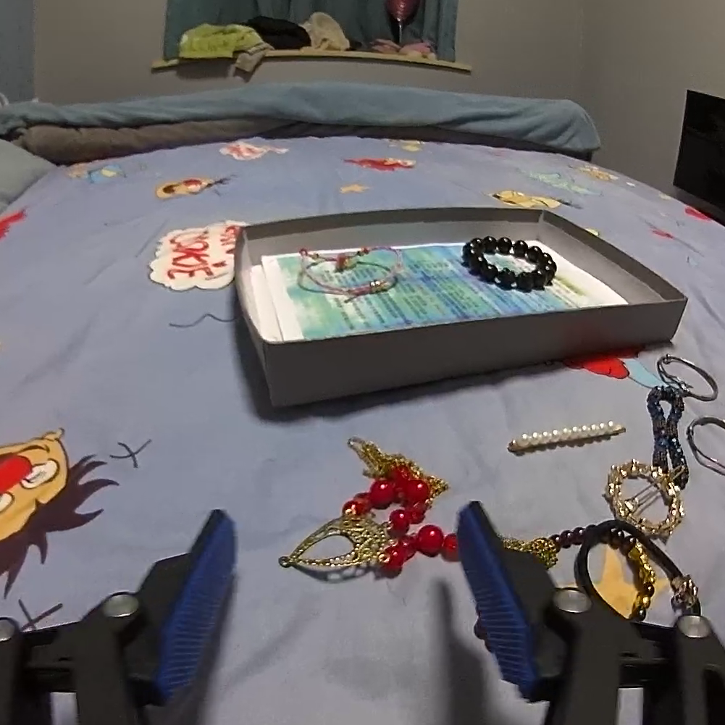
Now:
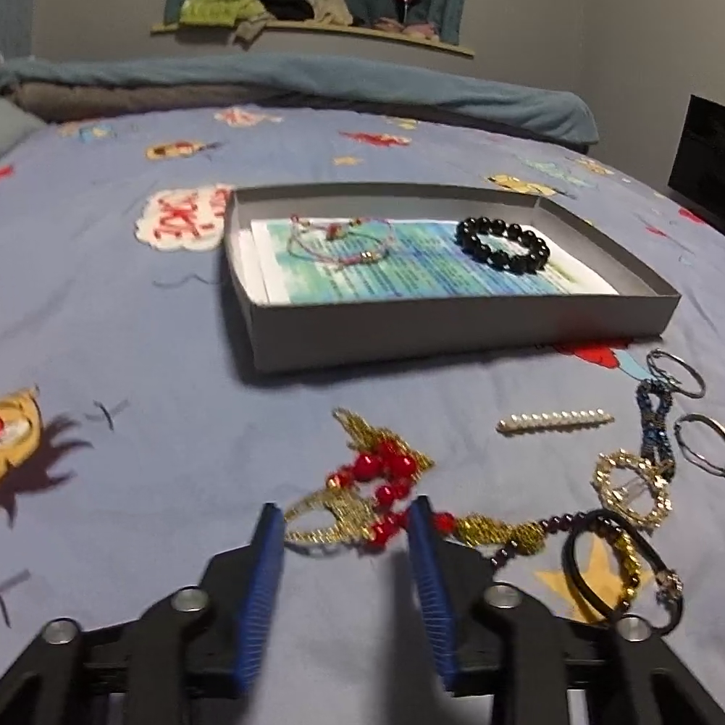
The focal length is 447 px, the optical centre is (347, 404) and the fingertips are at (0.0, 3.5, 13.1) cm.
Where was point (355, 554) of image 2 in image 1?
[372, 577]
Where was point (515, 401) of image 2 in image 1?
[526, 419]
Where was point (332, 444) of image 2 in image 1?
[348, 472]
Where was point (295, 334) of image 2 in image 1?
[308, 367]
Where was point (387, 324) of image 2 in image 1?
[398, 351]
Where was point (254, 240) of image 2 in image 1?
[265, 276]
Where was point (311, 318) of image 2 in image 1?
[322, 351]
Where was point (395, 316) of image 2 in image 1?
[404, 343]
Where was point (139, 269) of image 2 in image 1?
[154, 309]
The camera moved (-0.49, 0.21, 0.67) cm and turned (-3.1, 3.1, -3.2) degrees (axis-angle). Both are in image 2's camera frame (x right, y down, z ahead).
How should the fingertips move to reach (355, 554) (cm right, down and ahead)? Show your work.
Match in image 1: (372, 577)
Lens distortion: small
Without the rotation = (372, 577) rotated by (3.1, -3.1, 3.2) degrees = (339, 550)
Parallax in x = 339 - 355 = -16 px
Pixels from centre = 339 - 347 = -8 px
Depth = (focal length * move right - pixels from centre * move ahead) / parallax = (447 * (-0.49) - (-8) * 0.67) / (-16) = (-219.03 - (-5.36)) / (-16) = -213.67 / (-16) = 13.4 cm
Right of the camera ~ 0.3 cm
Down from the camera ~ 4.7 cm
From the fingertips = (right, down, depth) - fingertips = (0.3, 4.7, 13.4) - (0.0, 3.5, 13.1) = (0.3, 1.2, 0.3) cm
Between the fingers? maybe
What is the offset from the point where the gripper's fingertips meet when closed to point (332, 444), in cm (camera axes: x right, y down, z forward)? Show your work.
Match in image 1: (348, 472)
Lens distortion: small
Without the rotation = (348, 472) rotated by (3.1, -3.1, 3.2) degrees = (321, 447)
Parallax in x = 321 - 332 = -11 px
Pixels from centre = 321 - 347 = -26 px
Depth = (focal length * move right - pixels from centre * move ahead) / parallax = (447 * (-0.49) - (-26) * 0.67) / (-11) = (-219.03 - (-17.42)) / (-11) = -201.61 / (-11) = 18.3 cm
Right of the camera = (x - centre x) * depth / focal length = (332 - 347) * 18.3 / 447 = -0.6 cm
Down from the camera = (y - centre y) * depth / focal length = (444 - 404) * 18.3 / 447 = 1.6 cm
From the fingertips = (right, down, depth) - fingertips = (-0.6, 1.6, 18.3) - (0.0, 3.5, 13.1) = (-0.6, -1.9, 5.2) cm
Between the fingers? no
